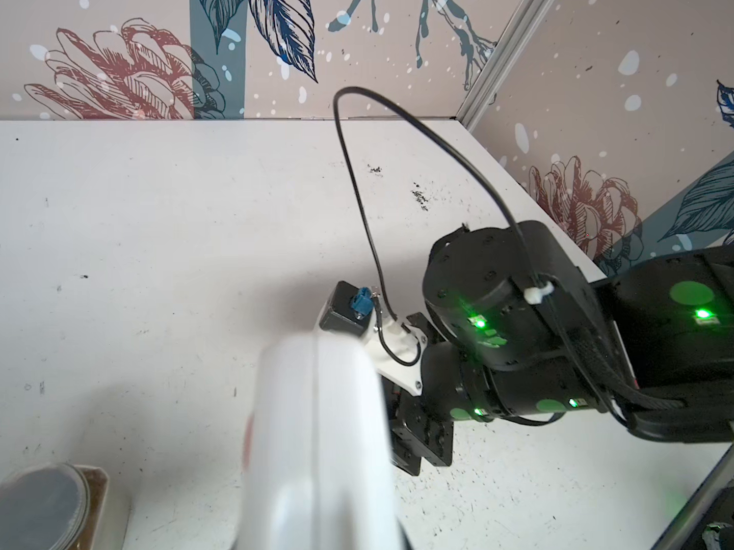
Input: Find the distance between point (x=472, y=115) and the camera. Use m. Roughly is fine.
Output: 0.89 m
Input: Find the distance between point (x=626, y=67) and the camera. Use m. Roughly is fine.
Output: 0.66 m
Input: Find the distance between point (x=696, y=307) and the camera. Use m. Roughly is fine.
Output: 0.20 m
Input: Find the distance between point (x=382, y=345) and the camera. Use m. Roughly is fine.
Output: 0.25 m
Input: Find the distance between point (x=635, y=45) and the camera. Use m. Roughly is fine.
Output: 0.64 m
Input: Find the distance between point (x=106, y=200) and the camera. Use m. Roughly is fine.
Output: 0.37 m
